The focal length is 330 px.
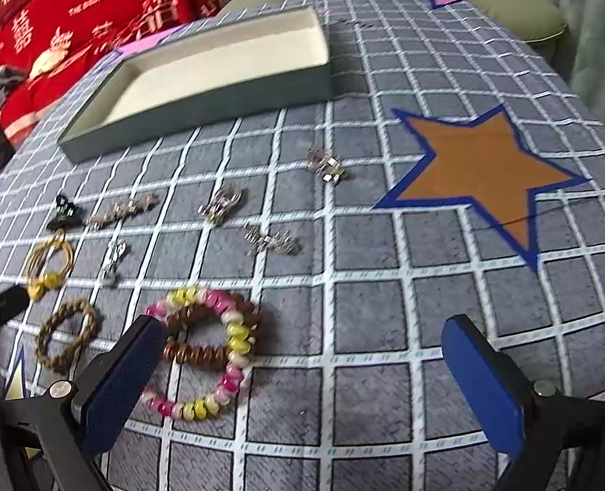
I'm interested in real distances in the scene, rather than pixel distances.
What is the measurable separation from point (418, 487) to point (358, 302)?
0.310ft

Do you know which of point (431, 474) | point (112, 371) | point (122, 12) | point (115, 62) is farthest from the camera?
point (122, 12)

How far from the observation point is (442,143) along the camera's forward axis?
210mm

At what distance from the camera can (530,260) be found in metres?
0.150

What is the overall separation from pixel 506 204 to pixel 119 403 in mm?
212

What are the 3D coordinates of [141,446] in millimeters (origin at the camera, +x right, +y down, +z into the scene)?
(-82, 105, 131)

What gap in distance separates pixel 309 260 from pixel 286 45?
11.83 inches

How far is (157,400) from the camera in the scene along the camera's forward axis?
0.456 ft

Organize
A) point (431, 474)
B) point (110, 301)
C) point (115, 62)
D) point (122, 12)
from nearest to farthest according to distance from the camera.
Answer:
1. point (431, 474)
2. point (110, 301)
3. point (115, 62)
4. point (122, 12)

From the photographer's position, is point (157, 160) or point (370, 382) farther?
point (157, 160)

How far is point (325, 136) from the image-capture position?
0.232 metres

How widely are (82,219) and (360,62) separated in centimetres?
30.3

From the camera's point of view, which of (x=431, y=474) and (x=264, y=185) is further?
(x=264, y=185)

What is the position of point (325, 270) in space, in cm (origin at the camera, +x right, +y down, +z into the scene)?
(1.2, 1.3, 17.1)

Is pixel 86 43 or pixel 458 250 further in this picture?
pixel 86 43

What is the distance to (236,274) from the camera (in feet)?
0.593

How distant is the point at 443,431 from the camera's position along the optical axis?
0.117m

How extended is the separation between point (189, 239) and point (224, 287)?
0.046 m

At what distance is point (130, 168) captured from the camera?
25.9 cm

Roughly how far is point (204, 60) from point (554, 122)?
0.404m

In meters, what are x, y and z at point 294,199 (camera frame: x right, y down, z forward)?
(-0.005, -0.028, 0.203)

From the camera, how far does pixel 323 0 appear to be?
456 millimetres

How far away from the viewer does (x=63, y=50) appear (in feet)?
4.086
